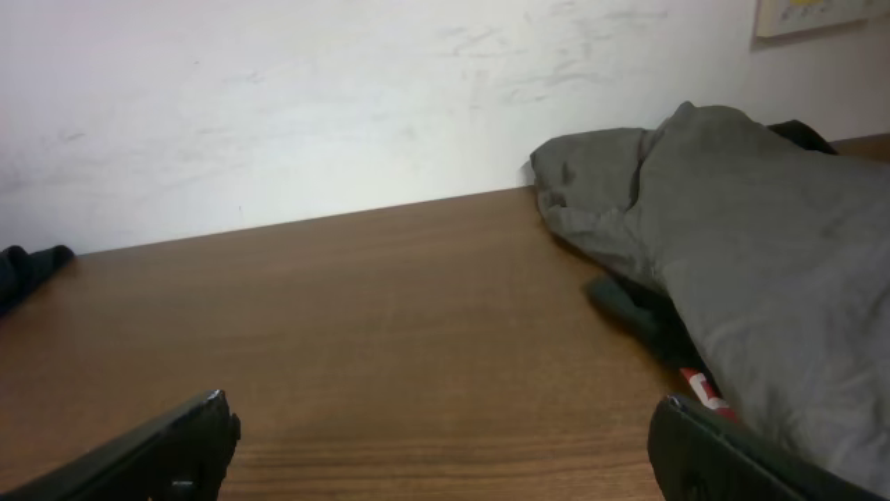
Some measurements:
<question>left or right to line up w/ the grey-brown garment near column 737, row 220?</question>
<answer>right</answer>
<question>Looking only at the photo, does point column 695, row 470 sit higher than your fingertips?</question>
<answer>no</answer>
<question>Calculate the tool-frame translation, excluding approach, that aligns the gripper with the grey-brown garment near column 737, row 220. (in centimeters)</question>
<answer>right: 23.3 cm; down: 5.5 cm</answer>
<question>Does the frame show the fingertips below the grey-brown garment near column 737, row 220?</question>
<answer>yes</answer>
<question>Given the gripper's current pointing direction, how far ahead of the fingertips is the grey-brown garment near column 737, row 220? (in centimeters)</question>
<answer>26.2 cm</answer>
